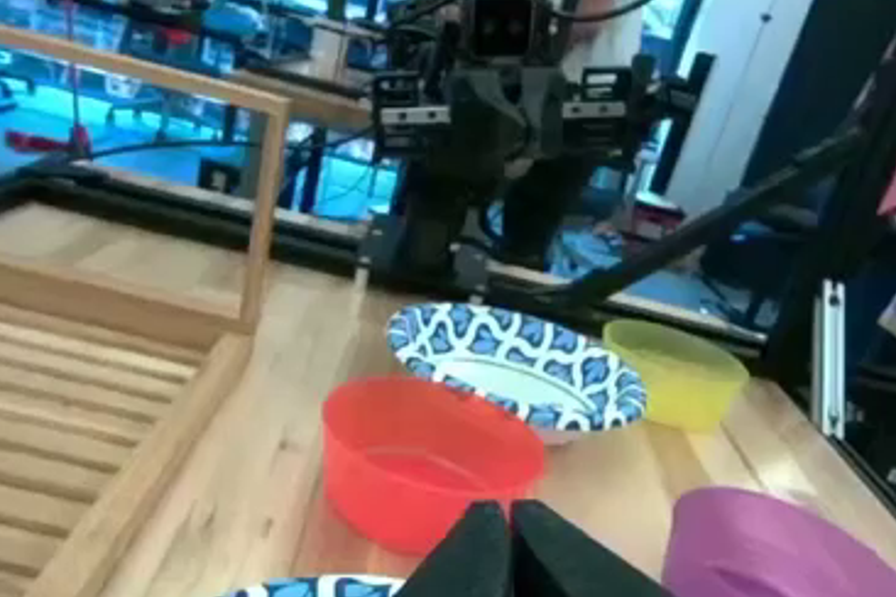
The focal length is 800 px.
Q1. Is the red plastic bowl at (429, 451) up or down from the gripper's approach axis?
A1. down

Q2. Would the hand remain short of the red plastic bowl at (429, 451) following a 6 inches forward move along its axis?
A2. yes

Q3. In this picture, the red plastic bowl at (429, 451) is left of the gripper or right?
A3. left

